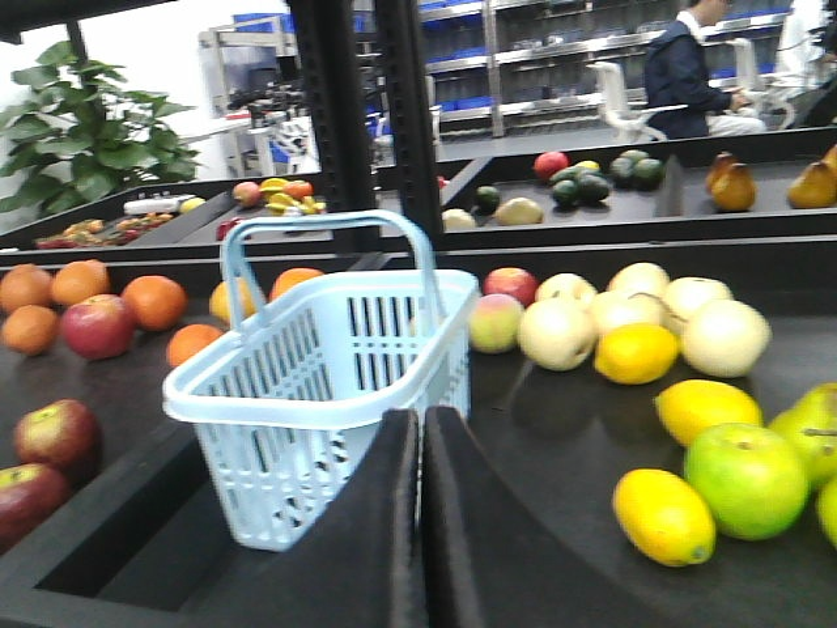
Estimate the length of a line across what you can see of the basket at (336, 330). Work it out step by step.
Physical span: about 22.0 cm
Edge pixels: (196, 435), (433, 259)
Span in pixels = sqrt((433 - 196)^2 + (435 - 259)^2) = 295 px
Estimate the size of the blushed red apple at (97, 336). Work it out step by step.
Physical span: about 9.4 cm
Edge pixels: (97, 295), (97, 359)
Span in pixels = 359 - 295 = 64 px
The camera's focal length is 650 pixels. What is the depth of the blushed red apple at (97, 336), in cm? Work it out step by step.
Depth = focal length * physical span / span in pixels = 650 * 9.4 / 64 = 95.5 cm
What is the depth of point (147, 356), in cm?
95.8
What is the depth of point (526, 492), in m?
0.557
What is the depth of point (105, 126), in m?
2.886
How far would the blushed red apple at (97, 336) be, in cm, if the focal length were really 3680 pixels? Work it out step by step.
Depth = focal length * physical span / span in pixels = 3680 * 9.4 / 64 = 540.5 cm
